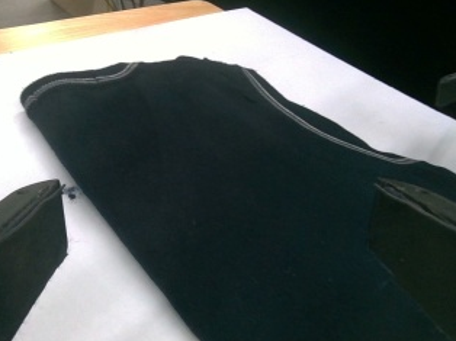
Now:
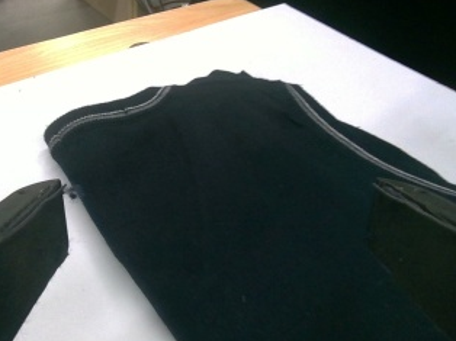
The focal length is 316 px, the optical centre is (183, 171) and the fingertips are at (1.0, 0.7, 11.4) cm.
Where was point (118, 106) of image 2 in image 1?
[90, 75]
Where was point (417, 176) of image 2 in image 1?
[355, 145]
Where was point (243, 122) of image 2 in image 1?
[202, 95]
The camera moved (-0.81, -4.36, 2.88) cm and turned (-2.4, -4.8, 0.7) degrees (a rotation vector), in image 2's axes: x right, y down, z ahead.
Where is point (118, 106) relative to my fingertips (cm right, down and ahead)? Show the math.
In image 1: (90, 75)
Lens distortion: small
Without the rotation = (90, 75) rotated by (2.4, 4.8, -0.7) degrees = (116, 64)
Shift in y = 64 - 106 = -42 px
Pixels from centre = 64 - 171 = -107 px
Depth = (focal length * move down - pixels from centre * move ahead) / shift = (316 * (-4.36) - (-107) * 2.88) / (-42) = (-1377.76 - (-308.16)) / (-42) = -1069.6 / (-42) = 25.5 cm
Right of the camera = (x - centre x) * depth / focal length = (118 - 183) * 25.5 / 316 = -5.2 cm
Down from the camera = (y - centre y) * depth / focal length = (106 - 171) * 25.5 / 316 = -5.2 cm
Offset = (right, down, depth) - fingertips = (-5.2, -5.2, 25.5) - (1.0, 0.7, 11.4) = (-6.2, -5.9, 14.1) cm
Would the fingertips close on that exact spot? no
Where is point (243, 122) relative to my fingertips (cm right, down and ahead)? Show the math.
In image 1: (202, 95)
Lens distortion: small
Without the rotation = (202, 95) rotated by (2.4, 4.8, -0.7) degrees = (228, 80)
Shift in y = 80 - 122 = -42 px
Pixels from centre = 80 - 171 = -91 px
Depth = (focal length * move down - pixels from centre * move ahead) / shift = (316 * (-4.36) - (-91) * 2.88) / (-42) = (-1377.76 - (-262.08)) / (-42) = -1115.68 / (-42) = 26.6 cm
Right of the camera = (x - centre x) * depth / focal length = (243 - 183) * 26.6 / 316 = 5.1 cm
Down from the camera = (y - centre y) * depth / focal length = (122 - 171) * 26.6 / 316 = -4.1 cm
Offset = (right, down, depth) - fingertips = (5.1, -4.1, 26.6) - (1.0, 0.7, 11.4) = (4.1, -4.8, 15.2) cm
Would the fingertips close on that exact spot? no
